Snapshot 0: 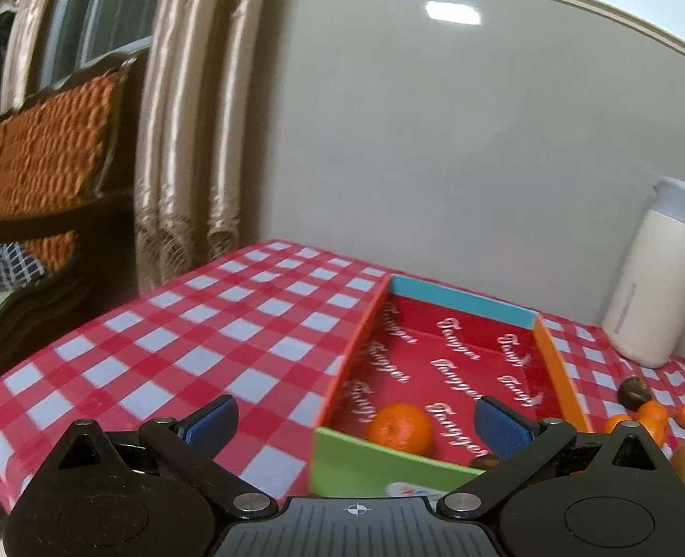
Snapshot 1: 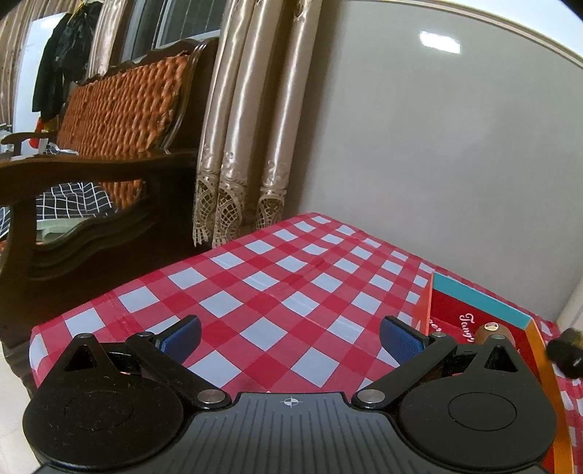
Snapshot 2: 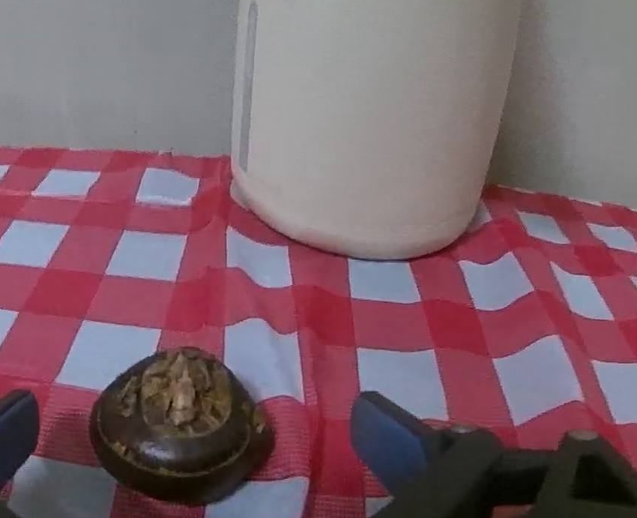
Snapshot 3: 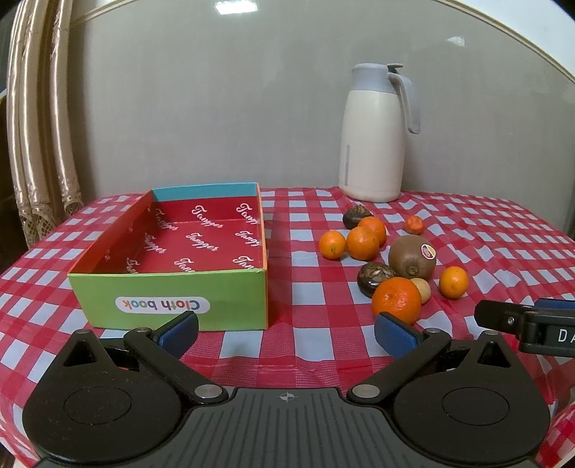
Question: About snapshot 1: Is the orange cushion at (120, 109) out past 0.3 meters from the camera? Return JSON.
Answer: {"value": true}

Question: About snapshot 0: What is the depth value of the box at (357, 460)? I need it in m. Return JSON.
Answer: {"value_m": 0.152}

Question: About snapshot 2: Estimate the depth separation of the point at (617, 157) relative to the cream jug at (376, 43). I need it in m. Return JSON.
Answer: {"value_m": 0.169}

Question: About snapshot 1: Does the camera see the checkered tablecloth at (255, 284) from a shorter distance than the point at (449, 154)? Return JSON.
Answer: {"value": true}

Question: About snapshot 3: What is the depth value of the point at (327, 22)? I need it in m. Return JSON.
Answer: {"value_m": 0.413}

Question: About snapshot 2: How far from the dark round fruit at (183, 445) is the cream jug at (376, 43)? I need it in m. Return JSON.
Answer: {"value_m": 0.149}

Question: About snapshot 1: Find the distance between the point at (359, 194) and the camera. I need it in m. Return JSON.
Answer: {"value_m": 0.541}

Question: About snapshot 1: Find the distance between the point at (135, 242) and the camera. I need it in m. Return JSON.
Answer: {"value_m": 0.565}

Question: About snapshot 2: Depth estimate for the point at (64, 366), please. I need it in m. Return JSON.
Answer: {"value_m": 0.166}

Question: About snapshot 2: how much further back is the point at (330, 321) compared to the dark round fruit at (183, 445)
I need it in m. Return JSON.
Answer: {"value_m": 0.080}

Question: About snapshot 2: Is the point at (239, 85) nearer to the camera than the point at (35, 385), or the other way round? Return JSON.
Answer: {"value": "point at (35, 385)"}

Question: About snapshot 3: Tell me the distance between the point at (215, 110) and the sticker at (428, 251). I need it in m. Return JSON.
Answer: {"value_m": 0.494}

